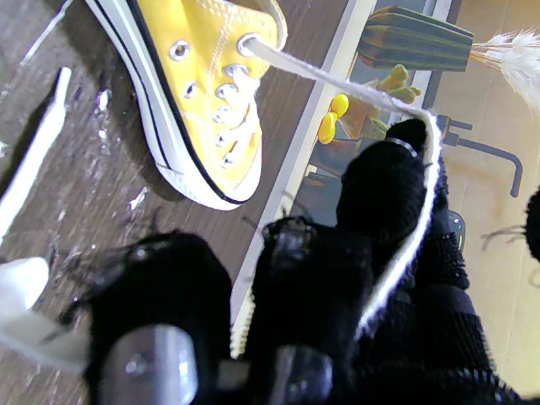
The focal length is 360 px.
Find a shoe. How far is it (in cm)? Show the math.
Position in the image: (200, 65)
Opposite edges: (130, 74), (276, 2)
Size in pixels = √((276 − 130)² + (74 − 2)²) = 163 px
Actual size ≈ 7.8 cm
Depth = focal length × actual size ÷ size in pixels = 360 × 7.8 ÷ 163 = 17.2 cm
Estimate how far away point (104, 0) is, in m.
0.134
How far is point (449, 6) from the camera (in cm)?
65.7
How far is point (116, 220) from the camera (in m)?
0.215
